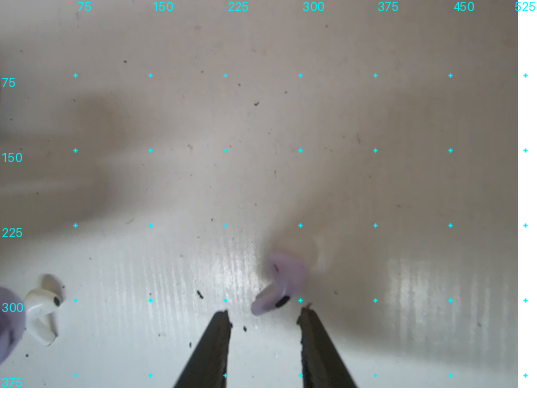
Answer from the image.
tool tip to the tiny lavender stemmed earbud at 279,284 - 2.0 centimetres
